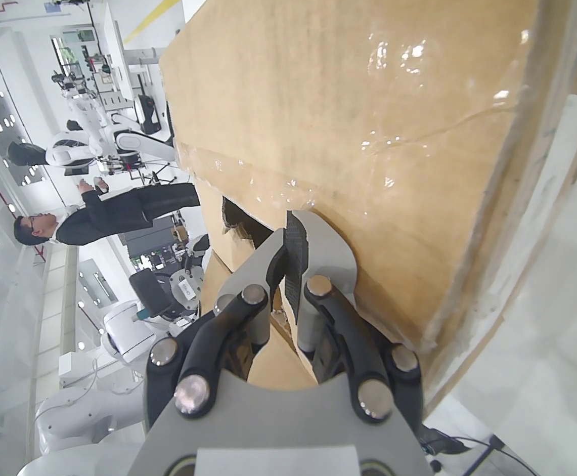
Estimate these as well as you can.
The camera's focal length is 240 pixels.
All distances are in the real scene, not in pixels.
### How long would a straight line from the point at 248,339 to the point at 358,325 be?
The segment joining the point at 248,339 and the point at 358,325 has a length of 4 cm.

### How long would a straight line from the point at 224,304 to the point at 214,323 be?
The segment joining the point at 224,304 and the point at 214,323 has a length of 1 cm.

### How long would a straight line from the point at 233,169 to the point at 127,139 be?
The segment joining the point at 233,169 and the point at 127,139 has a length of 210 cm.

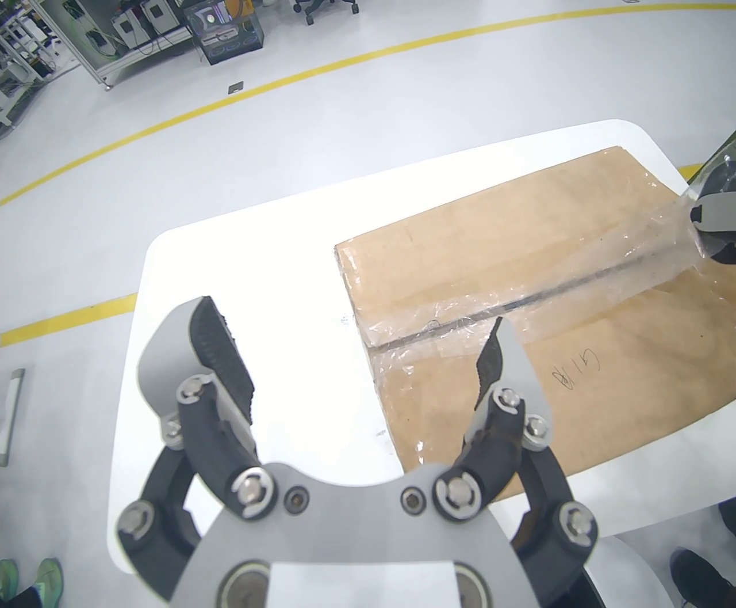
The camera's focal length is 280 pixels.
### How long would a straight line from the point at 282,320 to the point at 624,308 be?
The segment joining the point at 282,320 and the point at 624,308 has a length of 41 cm.

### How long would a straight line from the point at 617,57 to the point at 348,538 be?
The segment joining the point at 617,57 and the point at 348,538 has a length of 251 cm.

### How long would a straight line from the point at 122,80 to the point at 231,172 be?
The segment joining the point at 122,80 and the point at 231,172 has a length of 221 cm.

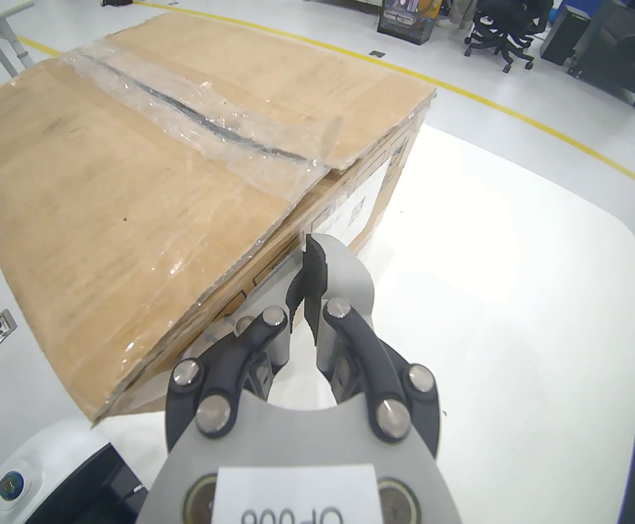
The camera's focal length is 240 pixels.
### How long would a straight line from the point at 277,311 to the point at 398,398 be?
The segment joining the point at 277,311 and the point at 398,398 has a length of 5 cm.

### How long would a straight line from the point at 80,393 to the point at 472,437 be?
The segment joining the point at 80,393 and the point at 472,437 has a length of 28 cm.

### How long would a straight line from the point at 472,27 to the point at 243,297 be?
The segment joining the point at 472,27 and the point at 243,297 has a length of 374 cm.

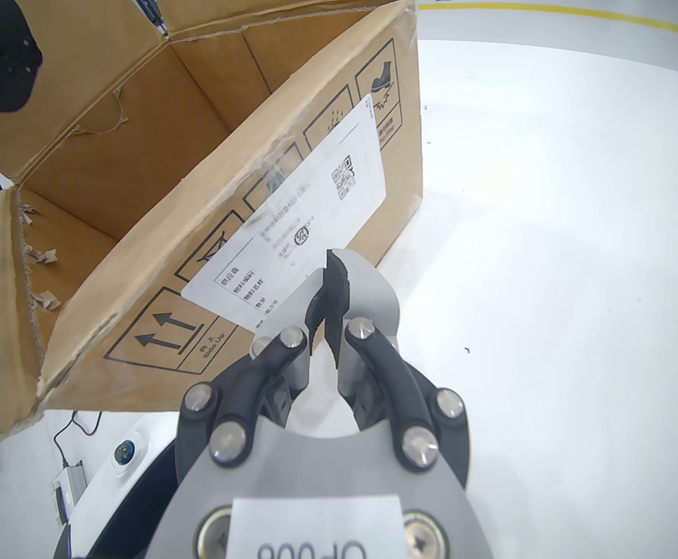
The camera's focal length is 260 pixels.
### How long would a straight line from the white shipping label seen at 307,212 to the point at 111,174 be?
The segment joining the white shipping label seen at 307,212 and the point at 111,174 has a length of 25 cm.

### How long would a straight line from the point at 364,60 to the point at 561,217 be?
The segment joining the point at 364,60 and the point at 561,217 has a length of 21 cm.

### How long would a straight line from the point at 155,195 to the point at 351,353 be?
The segment joining the point at 155,195 and the point at 351,353 has a length of 31 cm.

